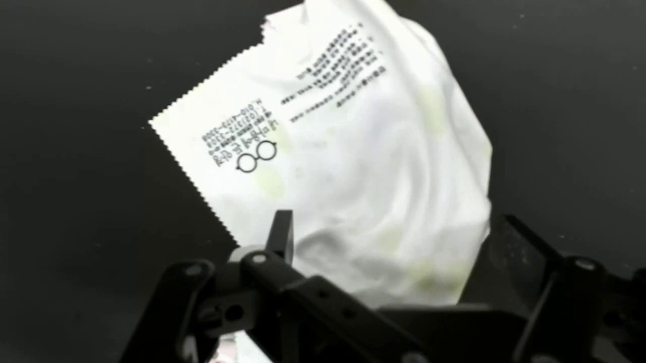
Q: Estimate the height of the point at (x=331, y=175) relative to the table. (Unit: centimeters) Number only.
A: 0.0
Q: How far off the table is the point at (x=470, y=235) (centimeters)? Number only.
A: 1.7
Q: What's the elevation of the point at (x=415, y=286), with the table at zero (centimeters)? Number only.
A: 1.7
